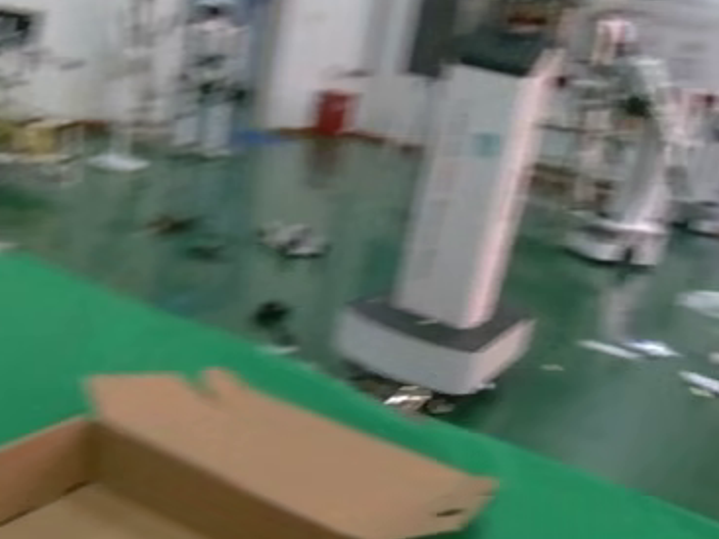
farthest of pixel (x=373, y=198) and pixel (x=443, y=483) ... pixel (x=373, y=198)
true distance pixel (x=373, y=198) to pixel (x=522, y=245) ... 127 cm
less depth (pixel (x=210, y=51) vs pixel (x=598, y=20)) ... pixel (x=598, y=20)
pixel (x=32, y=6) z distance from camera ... 505 cm
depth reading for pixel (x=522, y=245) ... 545 cm
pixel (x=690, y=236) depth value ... 643 cm
